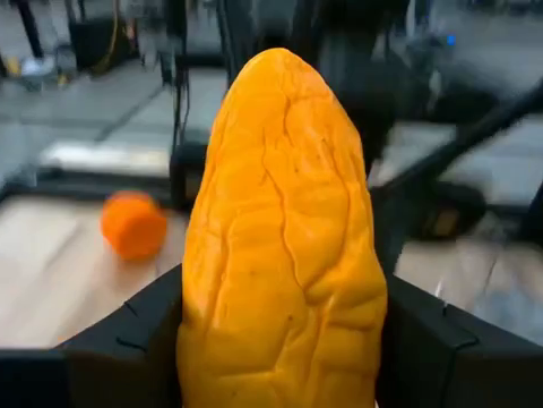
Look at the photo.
lens-to-food at (284, 239) distance = 7 centimeters.
foreground pick, the point at (132, 81) vs the point at (161, 323) = The point at (161, 323).
the point at (332, 332) depth = 7 centimeters.
farther of the point at (119, 254) and the point at (279, 256) = The point at (119, 254).
the point at (244, 141) depth estimate = 8 centimeters.
viewer distance to the point at (240, 338) = 7 centimeters.
range the food at (284, 239) to the point at (119, 254) = 39 centimeters.
